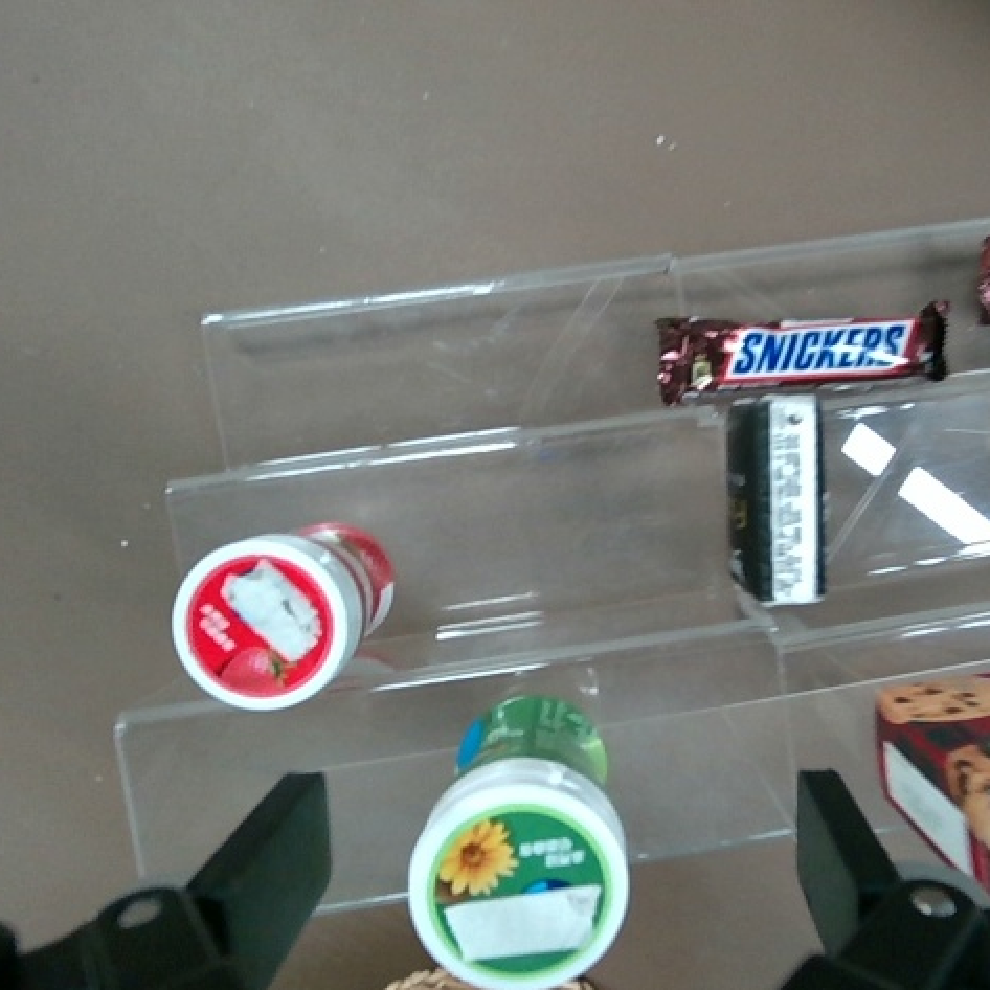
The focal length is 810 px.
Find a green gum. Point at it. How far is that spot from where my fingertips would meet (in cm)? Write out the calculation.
Where the fingertips would meet: pixel (566, 780), depth ≈ 15.5 cm
Green gum: pixel (520, 869), depth ≈ 19.6 cm
Ahead = object depth - fingertip depth = 19.6 - 15.5 = 4.1 cm
Right of the fingertips ≈ -1.4 cm
Down from the fingertips ≈ 3.6 cm
Total distance = sqrt(ahead^2 + right^2 + down^2) = sqrt(4.1^2 + (-1.4)^2 + 3.6^2) = 5.6 cm
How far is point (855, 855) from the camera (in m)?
0.108
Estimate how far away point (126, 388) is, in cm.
40.8
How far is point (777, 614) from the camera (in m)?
0.322
